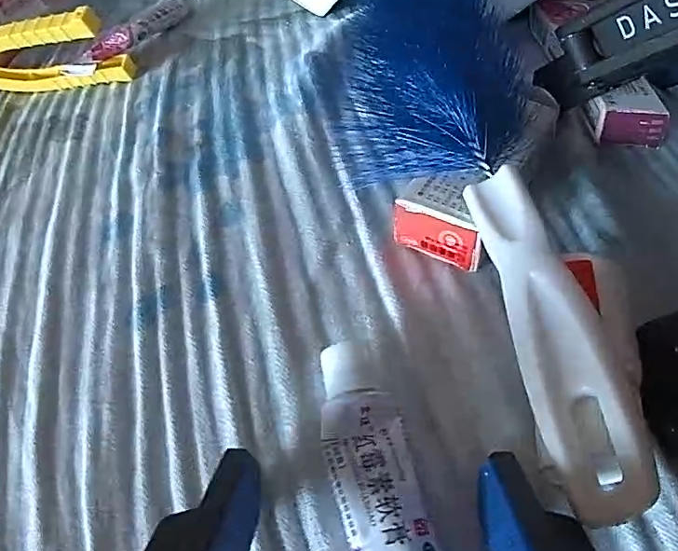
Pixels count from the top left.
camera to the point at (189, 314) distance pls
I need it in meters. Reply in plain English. Depth: 0.162 m.
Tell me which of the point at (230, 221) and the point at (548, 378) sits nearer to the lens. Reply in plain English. The point at (548, 378) is nearer.
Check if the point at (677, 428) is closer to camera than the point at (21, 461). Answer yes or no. Yes
